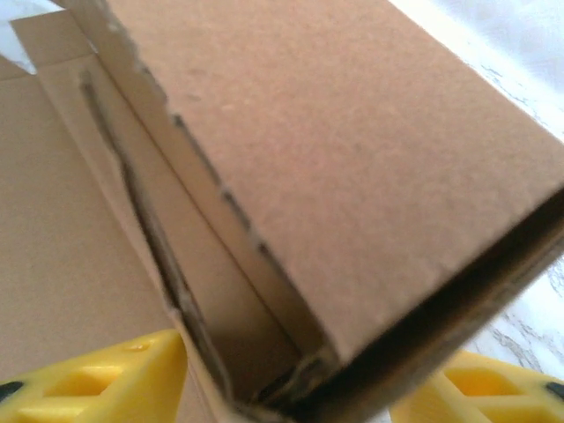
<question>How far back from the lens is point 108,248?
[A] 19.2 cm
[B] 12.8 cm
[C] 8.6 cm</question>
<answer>A</answer>
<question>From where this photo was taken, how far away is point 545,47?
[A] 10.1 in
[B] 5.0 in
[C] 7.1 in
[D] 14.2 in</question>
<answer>D</answer>
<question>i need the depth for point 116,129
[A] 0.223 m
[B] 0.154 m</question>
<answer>A</answer>
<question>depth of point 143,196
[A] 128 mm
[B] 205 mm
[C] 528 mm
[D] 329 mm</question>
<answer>B</answer>
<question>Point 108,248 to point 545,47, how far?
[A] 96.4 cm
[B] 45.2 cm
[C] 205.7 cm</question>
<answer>B</answer>
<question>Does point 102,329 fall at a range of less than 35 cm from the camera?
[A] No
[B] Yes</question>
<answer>B</answer>
